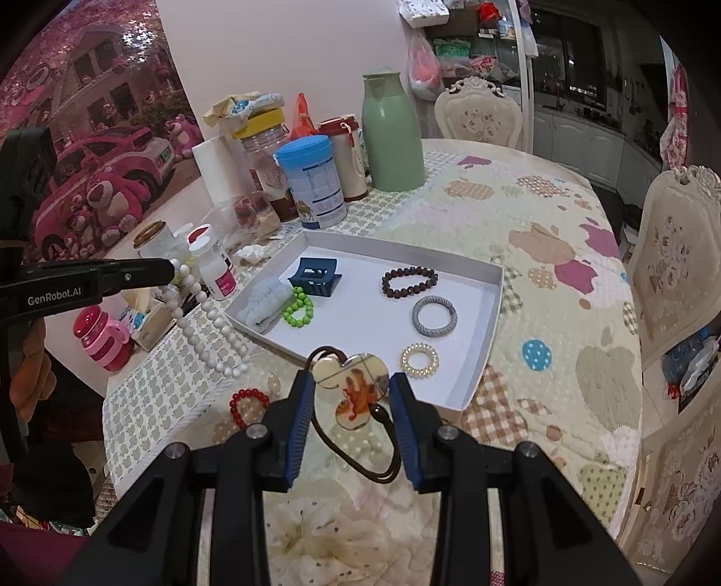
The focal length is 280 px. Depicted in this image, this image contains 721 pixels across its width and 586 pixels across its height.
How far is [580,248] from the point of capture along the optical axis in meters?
0.350

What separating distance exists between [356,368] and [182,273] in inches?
6.05

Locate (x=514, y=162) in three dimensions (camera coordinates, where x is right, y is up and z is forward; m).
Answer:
(0.495, 0.431, 0.626)

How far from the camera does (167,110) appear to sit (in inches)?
14.77

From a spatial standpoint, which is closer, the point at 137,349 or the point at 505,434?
the point at 505,434

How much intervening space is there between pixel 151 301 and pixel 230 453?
0.493 meters

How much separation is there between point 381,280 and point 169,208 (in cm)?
48.3

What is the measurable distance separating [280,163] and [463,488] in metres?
0.531

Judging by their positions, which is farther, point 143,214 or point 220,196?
point 220,196

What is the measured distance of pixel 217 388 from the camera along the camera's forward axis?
0.325m

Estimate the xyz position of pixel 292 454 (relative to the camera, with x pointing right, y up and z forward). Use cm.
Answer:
(-1.7, -4.5, 7.5)

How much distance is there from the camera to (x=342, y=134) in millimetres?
463

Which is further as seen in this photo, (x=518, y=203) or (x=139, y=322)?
(x=518, y=203)

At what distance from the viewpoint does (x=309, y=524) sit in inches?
6.89

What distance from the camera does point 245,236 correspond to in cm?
52.4

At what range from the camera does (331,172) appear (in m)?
0.469

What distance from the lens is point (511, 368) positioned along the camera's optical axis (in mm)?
259

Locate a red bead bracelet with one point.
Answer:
[248, 401]

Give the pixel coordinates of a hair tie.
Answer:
(355, 386)
